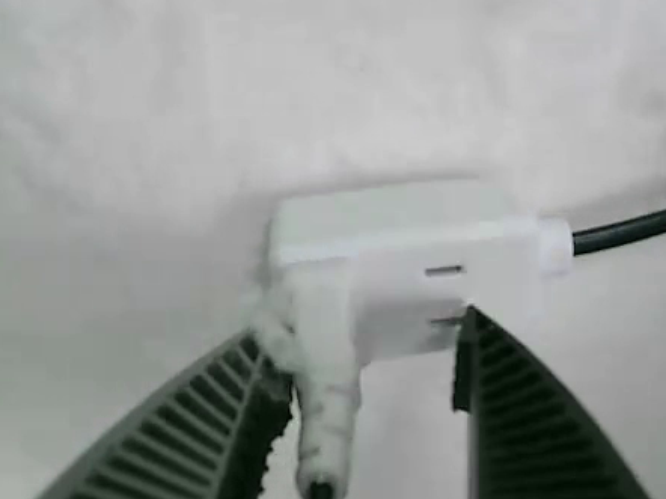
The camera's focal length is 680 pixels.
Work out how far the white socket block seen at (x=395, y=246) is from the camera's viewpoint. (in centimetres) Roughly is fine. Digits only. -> 12
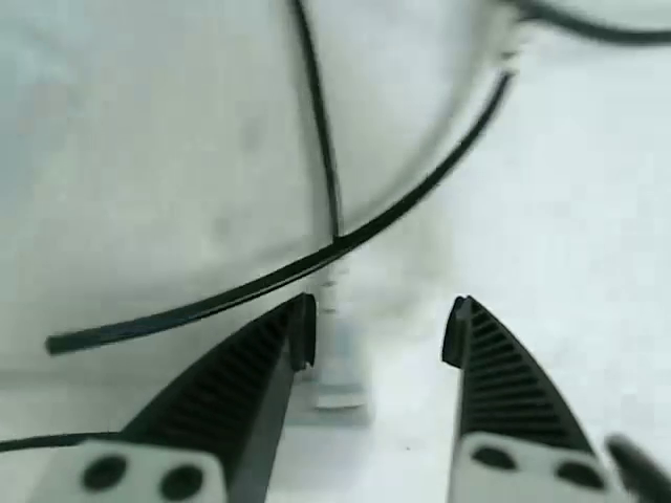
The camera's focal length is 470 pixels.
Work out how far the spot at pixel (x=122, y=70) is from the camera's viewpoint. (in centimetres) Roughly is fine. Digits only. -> 15
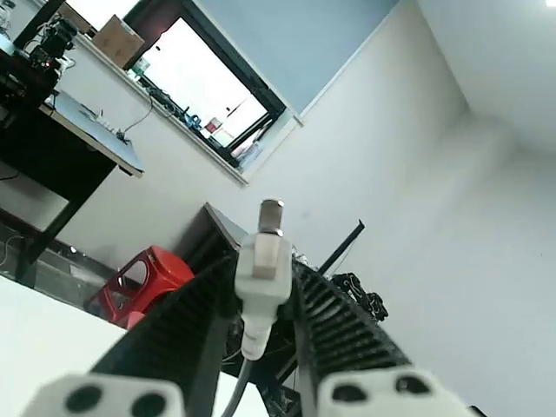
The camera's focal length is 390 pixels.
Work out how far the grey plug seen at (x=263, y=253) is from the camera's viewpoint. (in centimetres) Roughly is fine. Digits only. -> 12
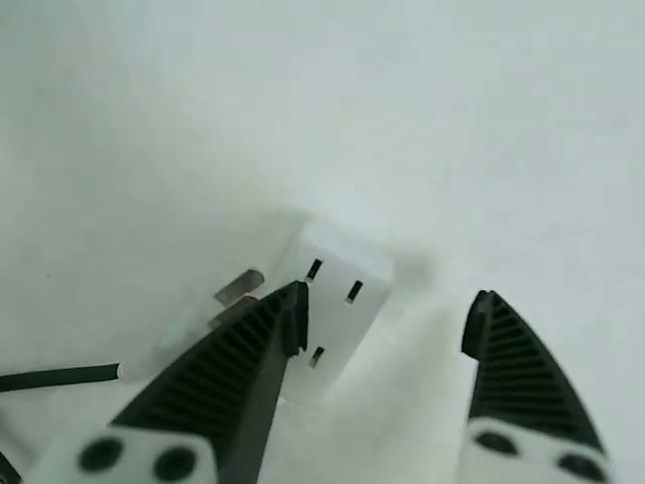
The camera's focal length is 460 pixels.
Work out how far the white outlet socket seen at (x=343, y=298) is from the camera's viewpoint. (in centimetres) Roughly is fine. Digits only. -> 14
